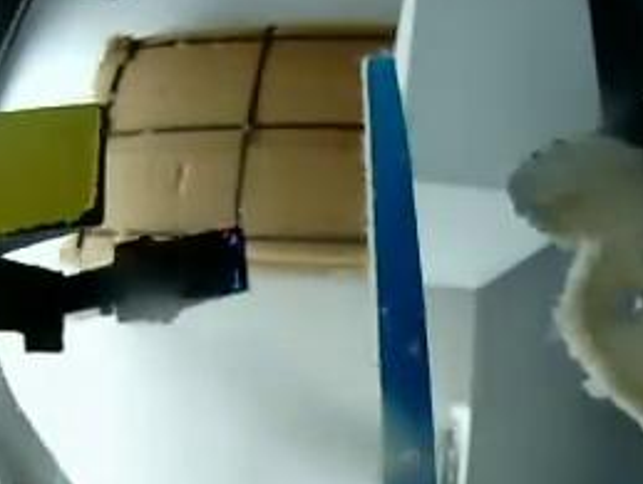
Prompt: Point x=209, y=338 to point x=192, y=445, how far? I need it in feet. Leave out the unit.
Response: 1.1

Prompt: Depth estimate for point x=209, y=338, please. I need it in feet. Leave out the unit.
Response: 5.0

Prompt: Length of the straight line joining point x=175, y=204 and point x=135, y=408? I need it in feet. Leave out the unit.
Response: 2.1

